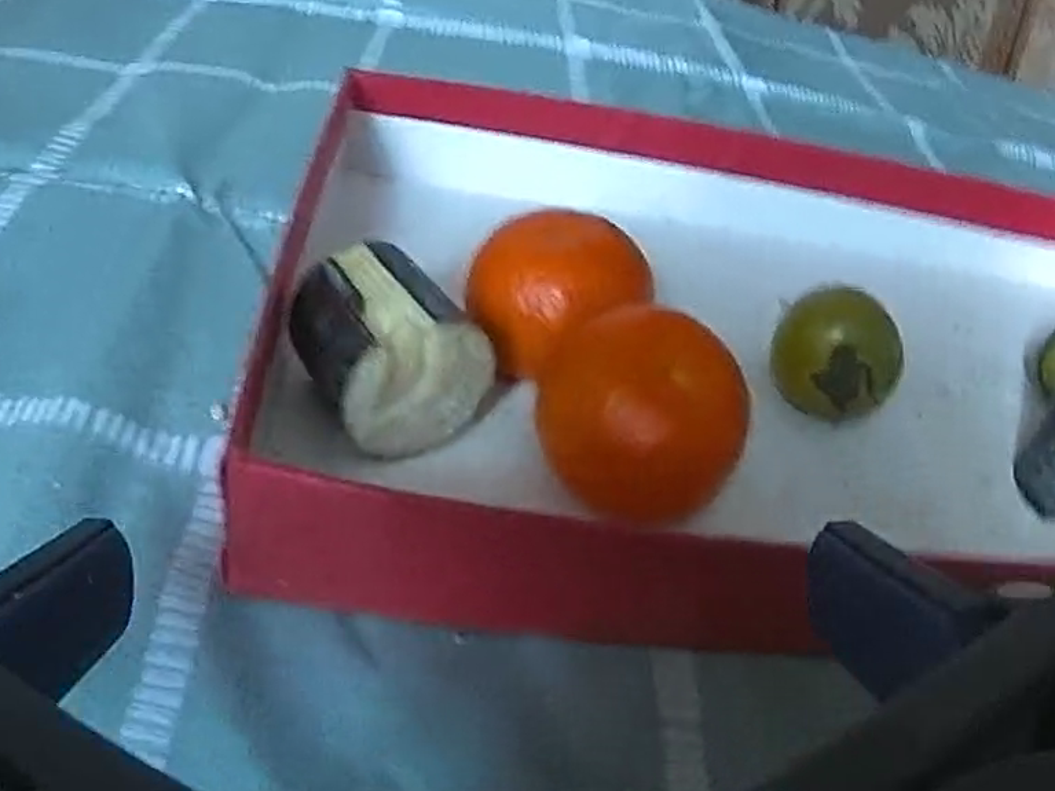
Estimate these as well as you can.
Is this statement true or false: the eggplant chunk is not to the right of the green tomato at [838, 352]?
True
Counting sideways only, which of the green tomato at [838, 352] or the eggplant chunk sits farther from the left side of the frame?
The green tomato
